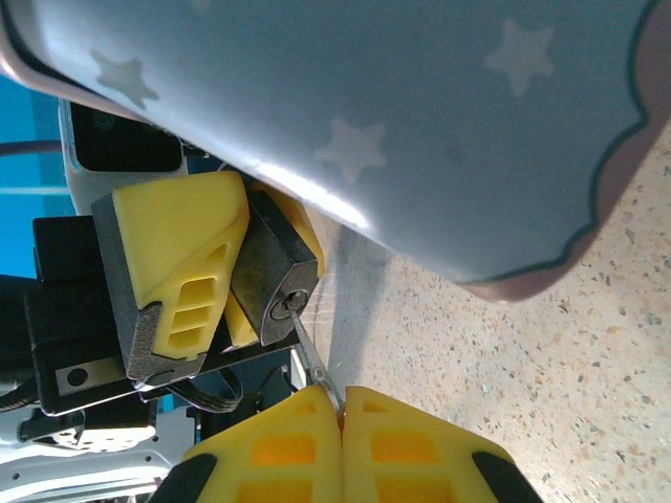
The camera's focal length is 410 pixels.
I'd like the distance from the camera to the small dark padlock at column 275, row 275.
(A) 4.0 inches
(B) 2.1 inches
(A) 4.0 inches
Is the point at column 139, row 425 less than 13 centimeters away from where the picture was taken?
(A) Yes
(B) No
(B) No
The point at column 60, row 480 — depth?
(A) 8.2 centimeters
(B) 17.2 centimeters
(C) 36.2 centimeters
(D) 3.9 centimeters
(C) 36.2 centimeters
